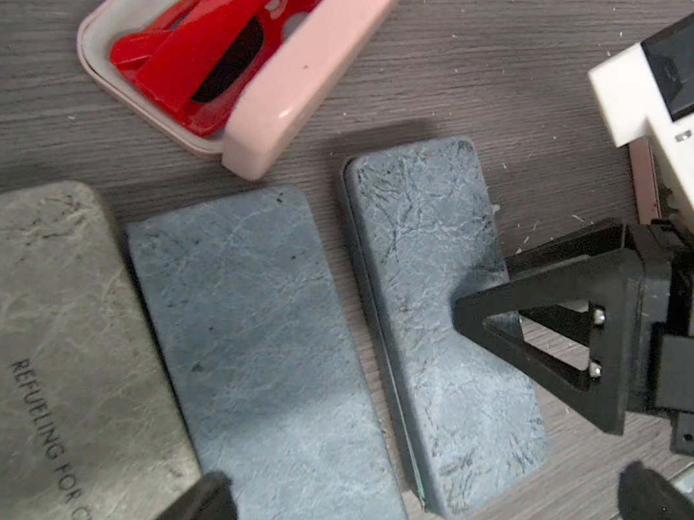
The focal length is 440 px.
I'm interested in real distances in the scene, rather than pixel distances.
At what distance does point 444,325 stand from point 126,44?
17.1cm

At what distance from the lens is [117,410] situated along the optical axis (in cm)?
15.8

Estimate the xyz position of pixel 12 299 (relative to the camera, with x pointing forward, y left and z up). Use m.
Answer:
(0.154, 0.100, -0.011)

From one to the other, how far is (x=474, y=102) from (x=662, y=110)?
0.119 meters

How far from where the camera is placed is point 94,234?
0.532 feet

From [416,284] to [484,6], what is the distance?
176 millimetres

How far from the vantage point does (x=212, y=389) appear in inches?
6.57

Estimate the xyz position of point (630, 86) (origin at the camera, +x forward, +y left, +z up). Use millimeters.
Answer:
(144, -104, 60)

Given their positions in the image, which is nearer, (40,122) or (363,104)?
(40,122)

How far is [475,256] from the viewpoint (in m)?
0.201

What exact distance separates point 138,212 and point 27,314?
0.057 m

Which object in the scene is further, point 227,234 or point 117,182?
point 117,182

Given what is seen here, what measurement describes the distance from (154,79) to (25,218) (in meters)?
0.068

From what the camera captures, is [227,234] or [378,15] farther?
[227,234]

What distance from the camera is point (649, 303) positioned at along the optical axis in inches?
5.40

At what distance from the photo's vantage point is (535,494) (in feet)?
0.785

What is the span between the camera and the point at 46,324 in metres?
0.156

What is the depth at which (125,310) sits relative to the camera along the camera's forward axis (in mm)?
162

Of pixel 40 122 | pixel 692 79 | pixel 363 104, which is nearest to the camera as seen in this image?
pixel 692 79

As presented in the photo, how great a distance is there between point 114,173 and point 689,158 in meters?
0.229

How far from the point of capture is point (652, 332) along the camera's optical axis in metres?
0.141

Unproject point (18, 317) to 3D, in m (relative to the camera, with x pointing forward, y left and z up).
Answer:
(0.154, 0.098, -0.016)

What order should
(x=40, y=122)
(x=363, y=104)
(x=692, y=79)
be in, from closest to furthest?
(x=692, y=79), (x=40, y=122), (x=363, y=104)
